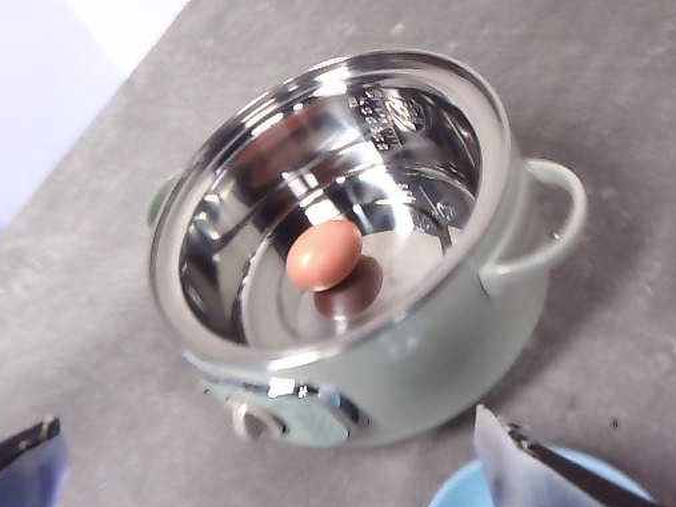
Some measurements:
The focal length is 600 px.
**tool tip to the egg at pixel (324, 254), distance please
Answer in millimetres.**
Approximately 281mm.

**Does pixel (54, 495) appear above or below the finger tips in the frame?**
Below.

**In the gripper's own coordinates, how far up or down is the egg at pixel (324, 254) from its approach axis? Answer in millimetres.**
33mm down.

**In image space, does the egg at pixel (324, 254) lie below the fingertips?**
No.

